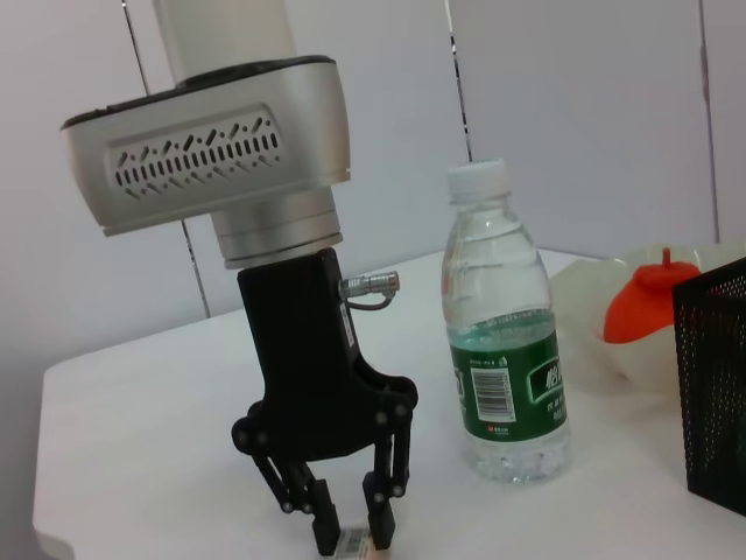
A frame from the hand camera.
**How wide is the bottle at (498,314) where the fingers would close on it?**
Approximately 5.7 centimetres.

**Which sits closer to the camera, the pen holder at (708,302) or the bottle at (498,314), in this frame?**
I'd say the pen holder.

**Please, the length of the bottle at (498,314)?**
Around 17.5 centimetres long.

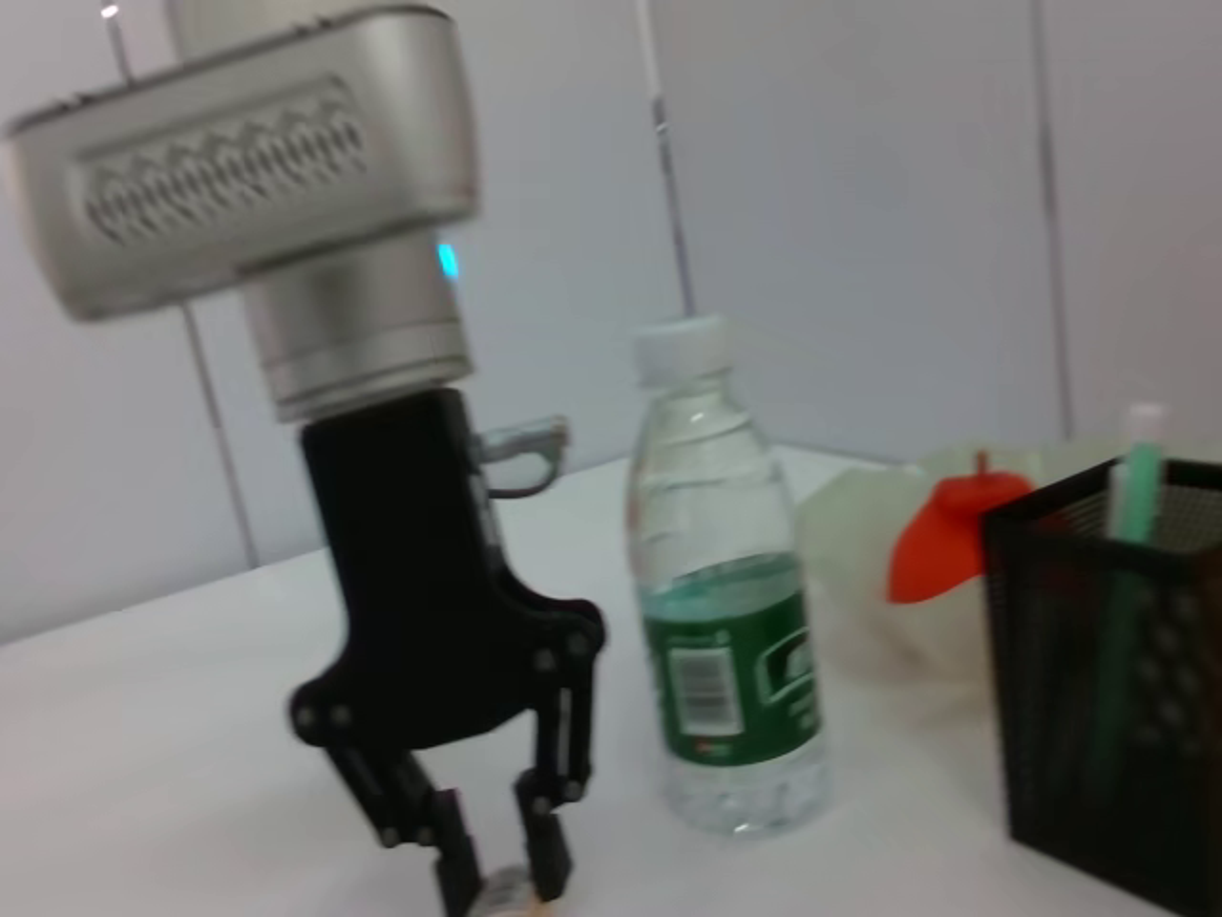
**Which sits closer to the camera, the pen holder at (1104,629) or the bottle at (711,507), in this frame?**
I'd say the pen holder.

